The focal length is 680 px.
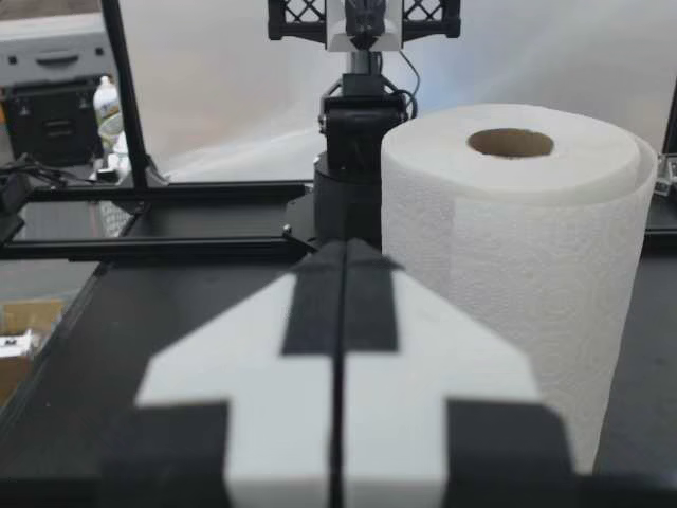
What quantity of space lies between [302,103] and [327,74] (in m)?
0.055

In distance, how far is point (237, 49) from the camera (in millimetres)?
929

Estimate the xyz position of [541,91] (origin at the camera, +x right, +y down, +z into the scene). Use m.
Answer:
(0.296, -0.248, 0.968)

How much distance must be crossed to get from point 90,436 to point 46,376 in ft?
0.344

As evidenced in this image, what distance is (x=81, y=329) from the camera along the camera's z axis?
67.9 cm

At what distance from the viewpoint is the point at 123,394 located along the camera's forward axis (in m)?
0.585

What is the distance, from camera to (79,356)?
0.640m

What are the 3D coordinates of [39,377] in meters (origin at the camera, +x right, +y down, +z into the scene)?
(-0.269, 0.103, 0.612)

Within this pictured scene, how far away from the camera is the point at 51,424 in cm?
55.4

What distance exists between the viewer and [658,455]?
509mm

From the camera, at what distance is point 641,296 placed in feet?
2.332

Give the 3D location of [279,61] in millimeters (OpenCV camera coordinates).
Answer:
(-78, -283, 943)

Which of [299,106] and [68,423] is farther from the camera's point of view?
[299,106]

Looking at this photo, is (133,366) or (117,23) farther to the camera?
(117,23)

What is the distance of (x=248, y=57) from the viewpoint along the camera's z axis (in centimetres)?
93.6

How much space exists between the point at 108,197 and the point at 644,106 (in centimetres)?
79.3

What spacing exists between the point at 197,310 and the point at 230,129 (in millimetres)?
373

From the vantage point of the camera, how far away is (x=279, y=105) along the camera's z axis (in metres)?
0.975

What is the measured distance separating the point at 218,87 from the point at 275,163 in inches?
5.48

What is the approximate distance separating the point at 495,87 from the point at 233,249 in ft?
1.464
